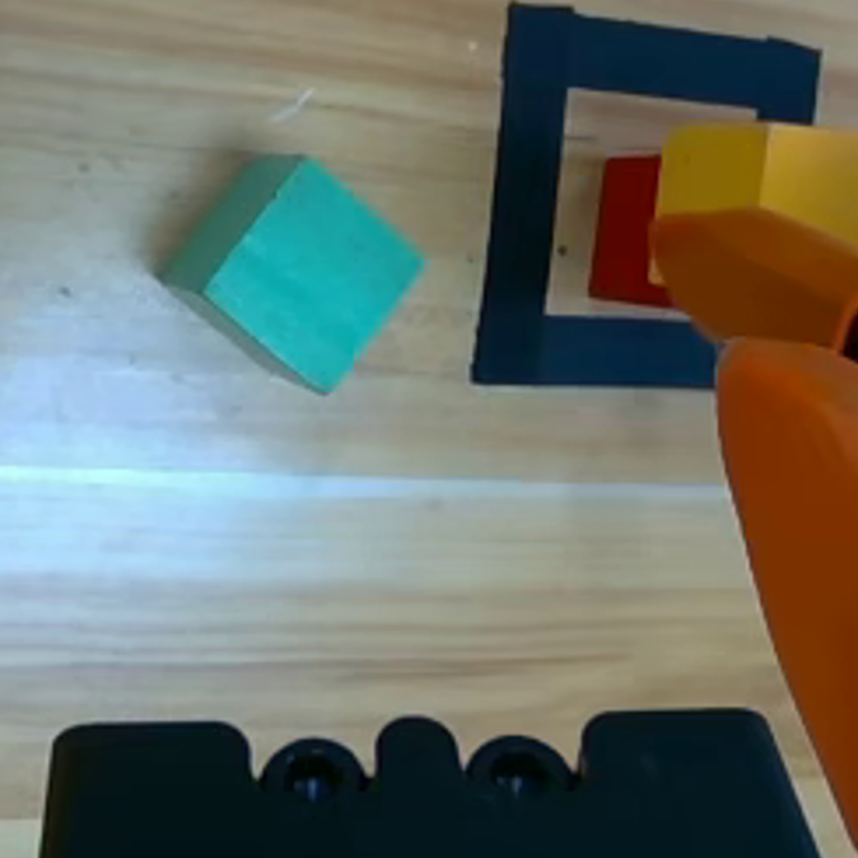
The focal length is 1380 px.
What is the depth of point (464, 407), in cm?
37.8
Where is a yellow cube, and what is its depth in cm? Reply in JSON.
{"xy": [828, 176], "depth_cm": 31.8}
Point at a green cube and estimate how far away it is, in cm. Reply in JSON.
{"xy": [292, 264], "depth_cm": 31.5}
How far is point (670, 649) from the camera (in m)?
0.406
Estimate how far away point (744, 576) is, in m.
0.411
